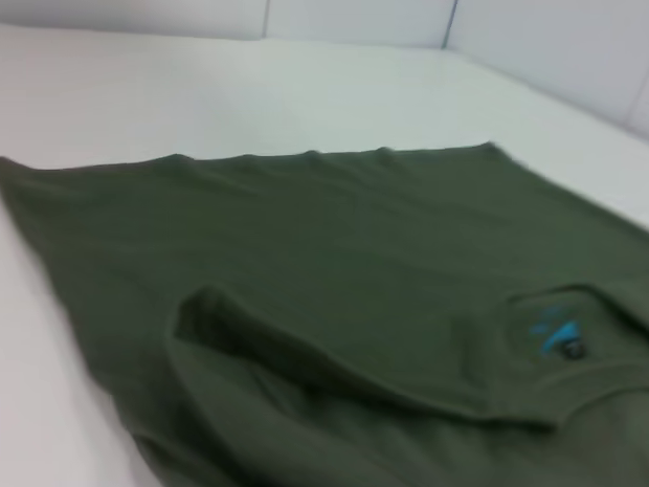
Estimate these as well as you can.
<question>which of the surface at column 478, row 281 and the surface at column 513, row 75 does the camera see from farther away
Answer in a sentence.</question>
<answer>The surface at column 513, row 75 is the farther one.</answer>
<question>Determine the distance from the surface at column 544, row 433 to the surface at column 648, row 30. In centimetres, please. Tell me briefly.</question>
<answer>Somewhere around 76.3 cm.</answer>
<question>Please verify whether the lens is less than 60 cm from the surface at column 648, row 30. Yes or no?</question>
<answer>No.</answer>
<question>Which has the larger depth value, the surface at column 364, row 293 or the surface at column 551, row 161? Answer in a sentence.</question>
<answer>The surface at column 551, row 161 is the more distant one.</answer>
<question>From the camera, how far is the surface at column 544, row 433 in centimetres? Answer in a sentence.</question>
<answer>I'd estimate 33.3 cm.</answer>
